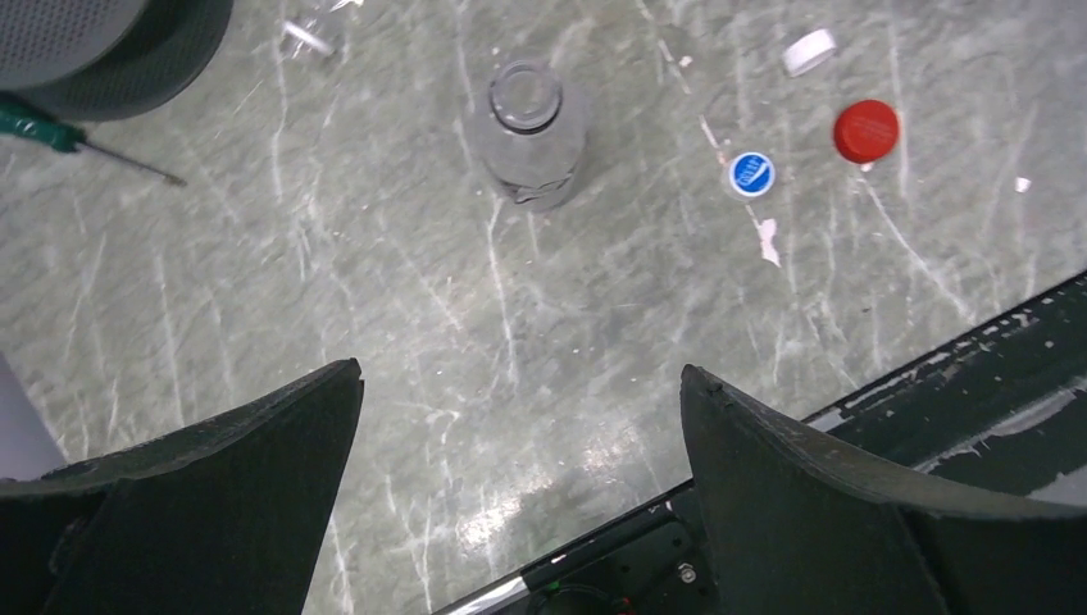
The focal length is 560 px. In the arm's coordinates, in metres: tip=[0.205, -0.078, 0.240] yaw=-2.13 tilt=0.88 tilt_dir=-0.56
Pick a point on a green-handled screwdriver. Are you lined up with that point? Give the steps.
Green-handled screwdriver: at (46, 127)
Spot straight below the gripper: (532, 333)
Error right in the image ≈ -0.317 m
Error up in the image ≈ 0.132 m
Image right, in the arm's axes = (cos(yaw), sin(yaw)) = (cos(-2.13), sin(-2.13)) = (-0.531, -0.848)
Image up, in the arm's axes = (-sin(yaw), cos(yaw)) = (0.848, -0.531)
Move = error right · image right + error up · image up = -0.317 · (-0.531, -0.848) + 0.132 · (0.848, -0.531) = (0.280, 0.199) m
New position = tip + move = (0.205, -0.078) + (0.280, 0.199) = (0.485, 0.121) m
Length of the move = √(0.280² + 0.199²) = 0.344 m
Lined up (within 0.02 m)? 0.344 ≥ 0.02, so no
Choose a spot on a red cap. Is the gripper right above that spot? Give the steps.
Red cap: at (865, 127)
Spot straight below the gripper: (532, 333)
Error right in the image ≈ 0.218 m
Error up in the image ≈ 0.139 m
Image right, in the arm's axes = (cos(yaw), sin(yaw)) = (cos(-2.13), sin(-2.13)) = (-0.531, -0.848)
Image up, in the arm's axes = (-sin(yaw), cos(yaw)) = (0.848, -0.531)
Move = error right · image right + error up · image up = 0.218 · (-0.531, -0.848) + 0.139 · (0.848, -0.531) = (0.002, -0.259) m
New position = tip + move = (0.205, -0.078) + (0.002, -0.259) = (0.207, -0.337) m
Length of the move = √(0.002² + (-0.259)²) = 0.259 m
Lined up (within 0.02 m)? 0.259 ≥ 0.02, so no
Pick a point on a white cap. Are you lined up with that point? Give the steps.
White cap: at (813, 48)
Spot straight below the gripper: (532, 333)
Error right in the image ≈ 0.173 m
Error up in the image ≈ 0.181 m
Image right, in the arm's axes = (cos(yaw), sin(yaw)) = (cos(-2.13), sin(-2.13)) = (-0.531, -0.848)
Image up, in the arm's axes = (-sin(yaw), cos(yaw)) = (0.848, -0.531)
Move = error right · image right + error up · image up = 0.173 · (-0.531, -0.848) + 0.181 · (0.848, -0.531) = (0.062, -0.243) m
New position = tip + move = (0.205, -0.078) + (0.062, -0.243) = (0.267, -0.321) m
Length of the move = √(0.062² + (-0.243)²) = 0.251 m
Lined up (within 0.02 m)? 0.251 ≥ 0.02, so no
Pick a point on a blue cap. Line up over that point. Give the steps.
Blue cap: at (753, 167)
Spot straight below the gripper: (532, 333)
Error right in the image ≈ 0.142 m
Error up in the image ≈ 0.110 m
Image right, in the arm's axes = (cos(yaw), sin(yaw)) = (cos(-2.13), sin(-2.13)) = (-0.531, -0.848)
Image up, in the arm's axes = (-sin(yaw), cos(yaw)) = (0.848, -0.531)
Move = error right · image right + error up · image up = 0.142 · (-0.531, -0.848) + 0.110 · (0.848, -0.531) = (0.018, -0.179) m
New position = tip + move = (0.205, -0.078) + (0.018, -0.179) = (0.223, -0.257) m
Length of the move = √(0.018² + (-0.179)²) = 0.180 m
Lined up already (within 0.02 m)? 0.180 ≥ 0.02, so no
